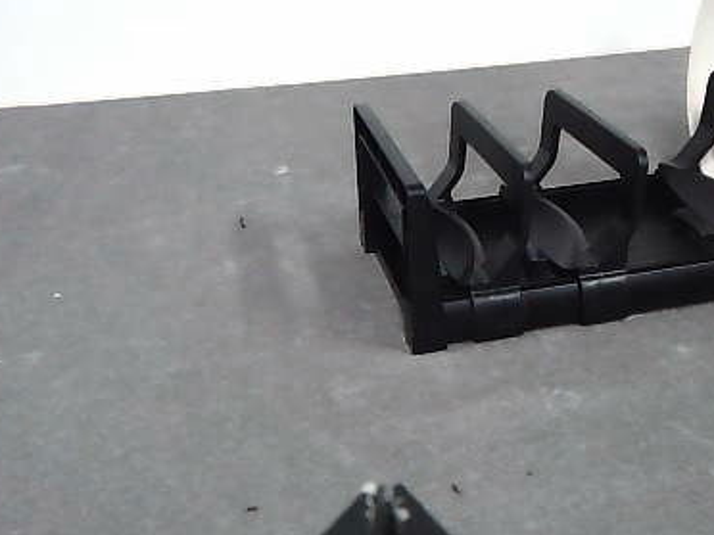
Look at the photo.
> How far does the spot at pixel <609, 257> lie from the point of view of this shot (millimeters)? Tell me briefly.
Estimated at 410 mm.
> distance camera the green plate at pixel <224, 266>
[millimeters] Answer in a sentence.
I can't answer that: there isn't a green plate in the photo.
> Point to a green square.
The camera can't see the green square from here.
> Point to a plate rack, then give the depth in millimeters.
<563, 252>, 407 mm
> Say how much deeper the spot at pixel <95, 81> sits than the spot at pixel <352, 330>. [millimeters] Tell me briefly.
By about 335 mm.
